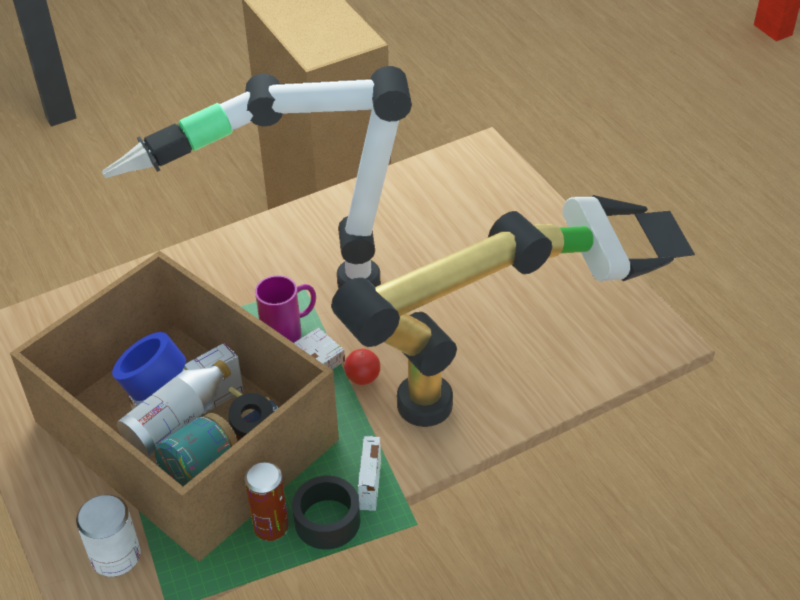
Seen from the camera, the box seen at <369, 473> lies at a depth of 183 centimeters.
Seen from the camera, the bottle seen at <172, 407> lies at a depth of 179 centimeters.
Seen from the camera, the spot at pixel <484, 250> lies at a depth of 184 centimeters.
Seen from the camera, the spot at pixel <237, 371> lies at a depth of 198 centimeters.
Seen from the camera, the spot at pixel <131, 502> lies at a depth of 187 centimeters.
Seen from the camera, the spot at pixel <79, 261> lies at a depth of 361 centimeters.
